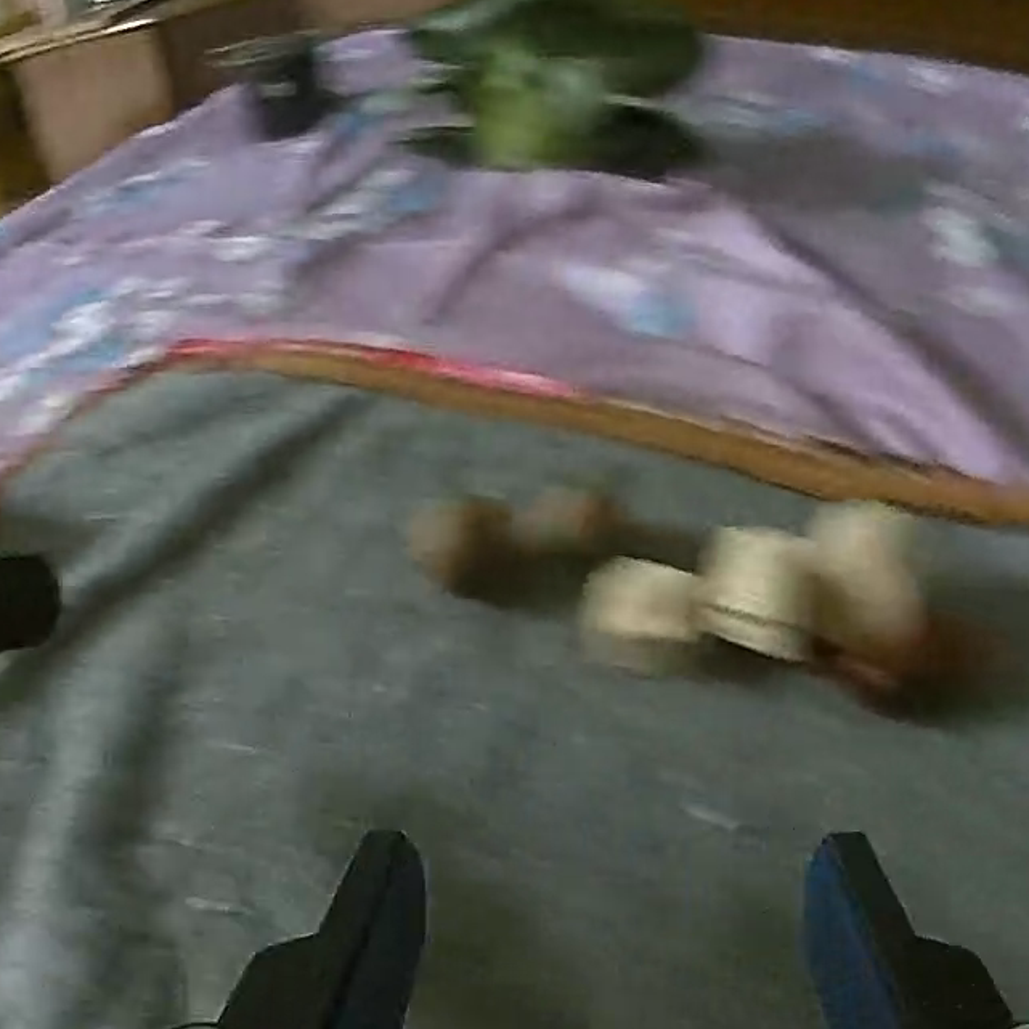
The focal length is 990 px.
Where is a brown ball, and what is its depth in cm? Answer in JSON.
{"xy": [459, 536], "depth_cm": 25.0}
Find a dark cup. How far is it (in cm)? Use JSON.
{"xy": [281, 66], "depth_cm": 54.7}
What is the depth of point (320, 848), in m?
0.210
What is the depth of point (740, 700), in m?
0.230
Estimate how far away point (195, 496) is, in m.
0.296
